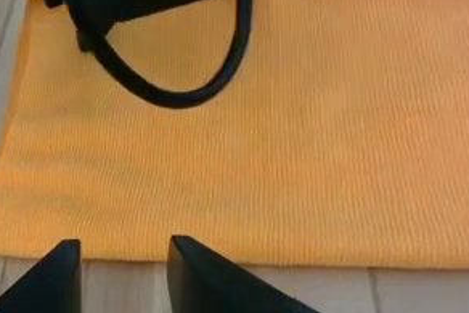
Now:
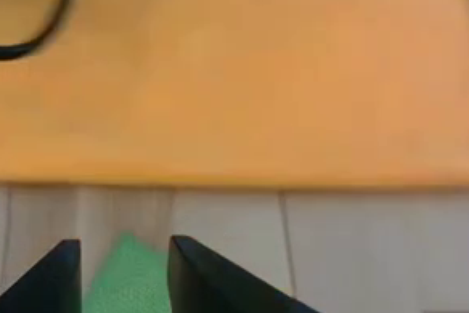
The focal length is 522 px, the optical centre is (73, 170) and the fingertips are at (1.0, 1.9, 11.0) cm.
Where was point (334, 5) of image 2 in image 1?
[465, 59]
